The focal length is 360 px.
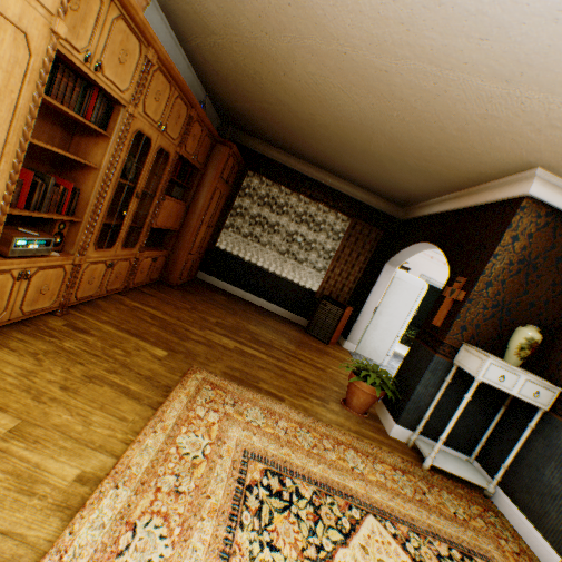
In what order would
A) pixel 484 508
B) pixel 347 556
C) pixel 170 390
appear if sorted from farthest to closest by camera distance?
pixel 484 508 → pixel 170 390 → pixel 347 556

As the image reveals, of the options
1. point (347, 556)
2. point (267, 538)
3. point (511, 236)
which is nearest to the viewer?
point (267, 538)

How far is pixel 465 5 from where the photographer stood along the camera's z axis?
225cm

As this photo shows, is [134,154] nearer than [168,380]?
No

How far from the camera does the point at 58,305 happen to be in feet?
10.8

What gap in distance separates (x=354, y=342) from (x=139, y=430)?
6073 millimetres

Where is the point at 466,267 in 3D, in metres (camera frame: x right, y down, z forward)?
(2.18, -0.13, 4.27)

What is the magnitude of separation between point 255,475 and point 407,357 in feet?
9.64

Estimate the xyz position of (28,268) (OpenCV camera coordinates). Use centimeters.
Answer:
(-194, -8, 269)

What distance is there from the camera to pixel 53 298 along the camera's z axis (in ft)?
10.5

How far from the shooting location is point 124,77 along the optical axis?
115 inches

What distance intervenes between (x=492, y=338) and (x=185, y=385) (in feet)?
11.0

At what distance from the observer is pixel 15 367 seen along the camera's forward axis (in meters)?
2.34

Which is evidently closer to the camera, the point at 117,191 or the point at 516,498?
the point at 516,498

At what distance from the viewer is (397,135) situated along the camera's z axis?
14.4 ft

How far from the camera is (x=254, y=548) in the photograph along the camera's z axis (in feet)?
5.74

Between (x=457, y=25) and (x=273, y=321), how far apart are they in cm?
555

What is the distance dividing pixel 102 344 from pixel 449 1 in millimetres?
3568

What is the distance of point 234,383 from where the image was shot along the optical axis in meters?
3.55

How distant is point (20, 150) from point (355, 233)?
6648mm

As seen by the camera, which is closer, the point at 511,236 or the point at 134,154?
the point at 511,236

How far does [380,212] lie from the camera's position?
25.8 feet

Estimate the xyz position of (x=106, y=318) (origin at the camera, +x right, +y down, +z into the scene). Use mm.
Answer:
(-1880, 422, 3755)
